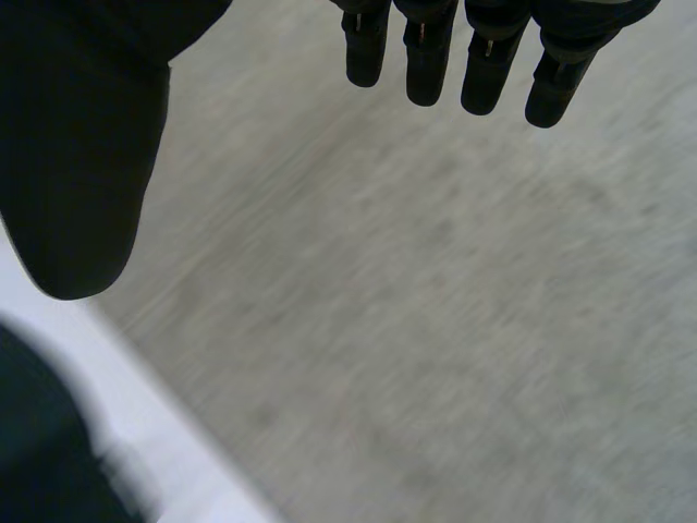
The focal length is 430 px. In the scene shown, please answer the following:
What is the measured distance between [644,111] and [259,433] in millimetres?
635

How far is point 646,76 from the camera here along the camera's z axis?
0.549 m

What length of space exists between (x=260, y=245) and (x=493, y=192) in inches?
12.11

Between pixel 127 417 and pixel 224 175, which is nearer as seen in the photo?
pixel 127 417

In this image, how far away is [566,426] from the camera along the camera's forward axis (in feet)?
1.662

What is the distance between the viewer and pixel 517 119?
555 millimetres

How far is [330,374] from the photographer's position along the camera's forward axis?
53.4cm

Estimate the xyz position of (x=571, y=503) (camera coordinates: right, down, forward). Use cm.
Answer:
(26.5, 28.7, 49.6)

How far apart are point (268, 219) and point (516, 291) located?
0.328 meters

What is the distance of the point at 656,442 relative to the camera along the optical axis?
49.8 cm

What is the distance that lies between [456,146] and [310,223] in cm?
21.5

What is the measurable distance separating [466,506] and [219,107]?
1.965 feet

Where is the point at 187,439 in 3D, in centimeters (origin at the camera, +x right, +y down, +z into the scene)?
(-18.3, 21.2, 49.7)

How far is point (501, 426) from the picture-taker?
512 mm

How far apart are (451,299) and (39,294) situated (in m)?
0.485

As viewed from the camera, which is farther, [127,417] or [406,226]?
[406,226]

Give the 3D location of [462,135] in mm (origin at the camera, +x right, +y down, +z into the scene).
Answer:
(153, -160, 559)

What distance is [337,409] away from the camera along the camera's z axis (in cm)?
52.8

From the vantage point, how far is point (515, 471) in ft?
1.656

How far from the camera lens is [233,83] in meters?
0.591
